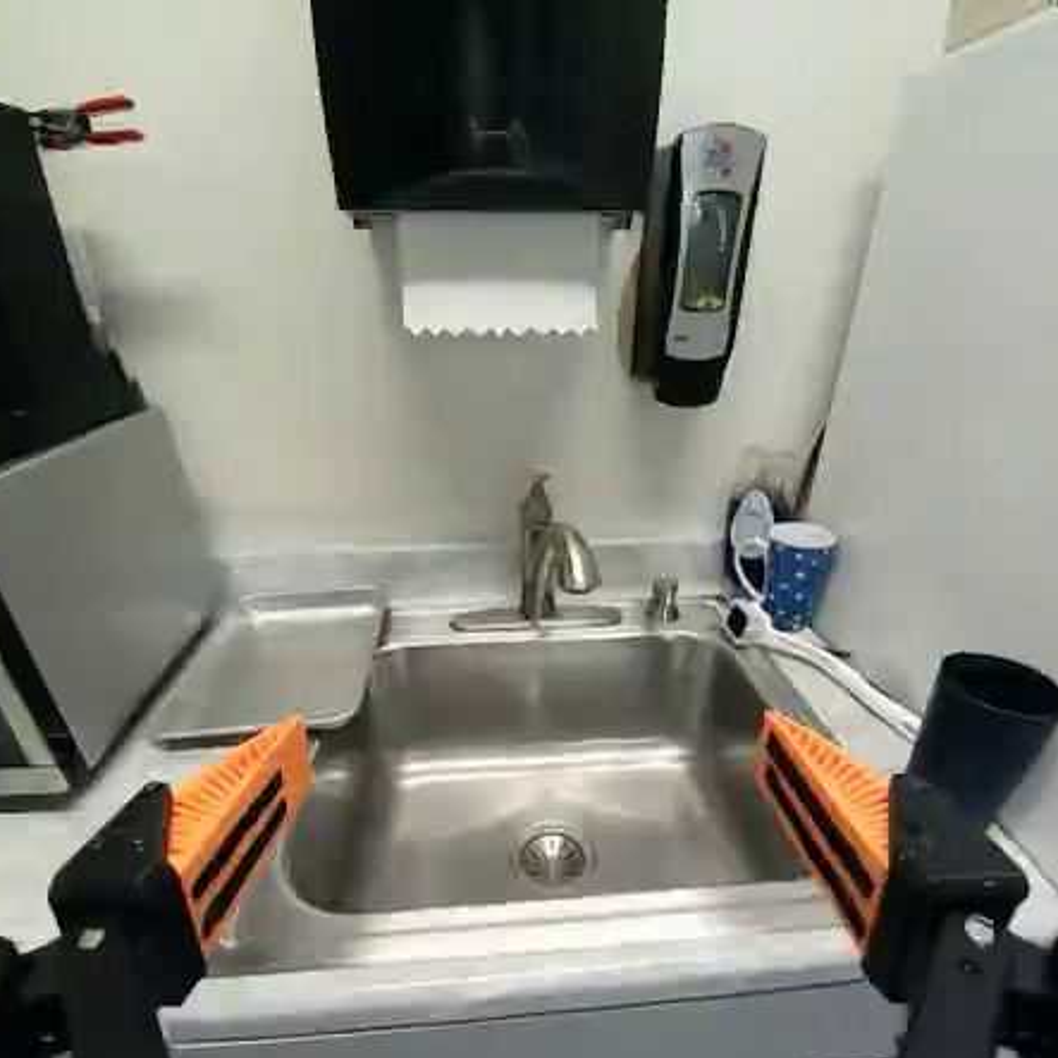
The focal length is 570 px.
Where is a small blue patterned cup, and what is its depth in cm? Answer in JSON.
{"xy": [801, 550], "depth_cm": 76.1}
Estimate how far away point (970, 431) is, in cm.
56.0
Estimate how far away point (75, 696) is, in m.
0.551
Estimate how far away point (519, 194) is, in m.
0.519
